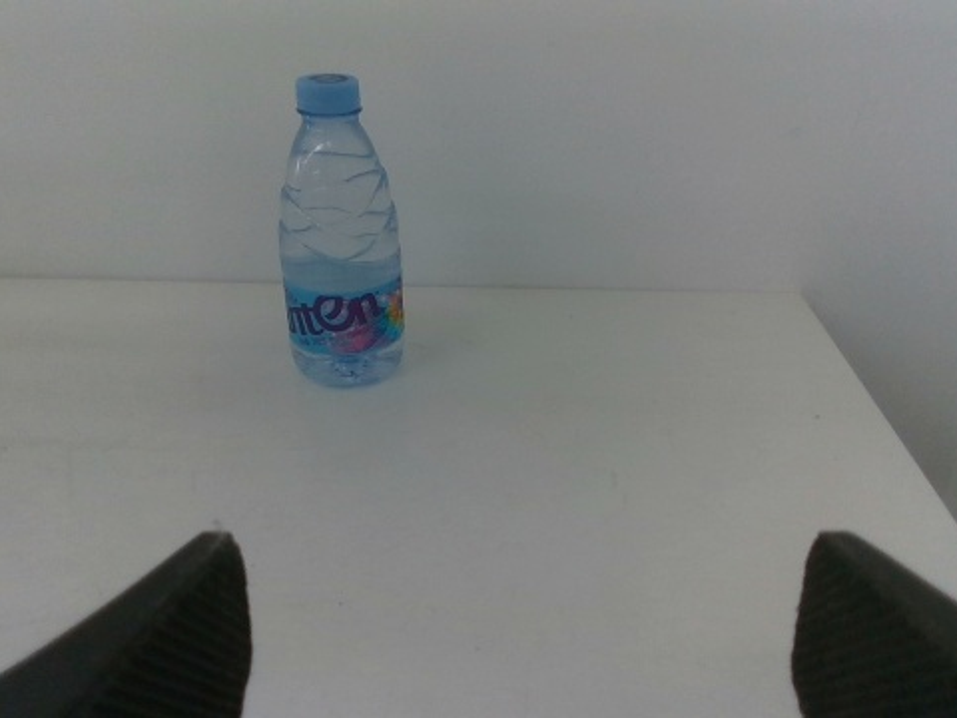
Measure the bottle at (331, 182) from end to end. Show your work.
Real span ≈ 16.9 cm
Opposite edges: (320, 74), (354, 383)
Apparent span = √((354 - 320)² + (383 - 74)²) = 311 px
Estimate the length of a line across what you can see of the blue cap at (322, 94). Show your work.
Real span ≈ 3.0 cm
Opposite edges: (298, 94), (357, 94)
Apparent span = 357 - 298 = 59 px
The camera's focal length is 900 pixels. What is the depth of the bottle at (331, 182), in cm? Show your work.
Distance from the camera = focal length · real span / apparent span = 900 · 16.9 / 311 = 48.9 cm
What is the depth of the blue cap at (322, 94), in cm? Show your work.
Distance from the camera = focal length · real span / apparent span = 900 · 3.0 / 59 = 45.8 cm
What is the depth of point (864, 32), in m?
0.566
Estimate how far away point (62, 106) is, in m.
0.600
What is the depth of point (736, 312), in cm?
62.8
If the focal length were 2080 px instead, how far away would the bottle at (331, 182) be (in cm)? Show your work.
Distance from the camera = focal length · real span / apparent span = 2080 · 16.9 / 311 = 113.0 cm
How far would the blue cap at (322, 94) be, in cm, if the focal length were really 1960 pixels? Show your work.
Distance from the camera = focal length · real span / apparent span = 1960 · 3.0 / 59 = 99.7 cm
